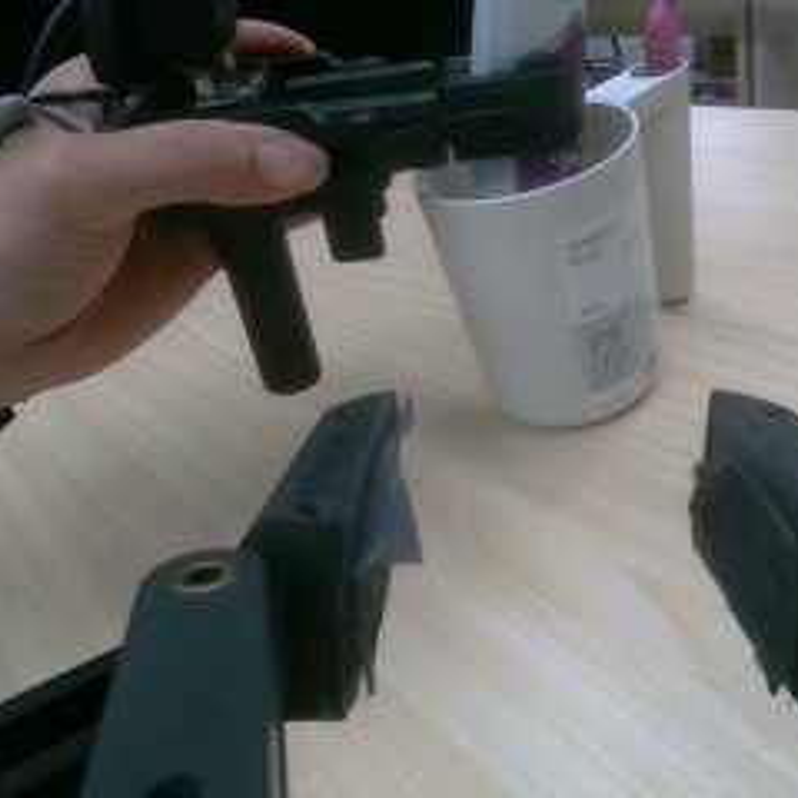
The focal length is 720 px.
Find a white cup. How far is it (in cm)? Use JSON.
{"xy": [543, 251], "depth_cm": 21.7}
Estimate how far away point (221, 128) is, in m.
0.175
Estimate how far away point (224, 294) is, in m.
0.433
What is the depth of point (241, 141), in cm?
17.5
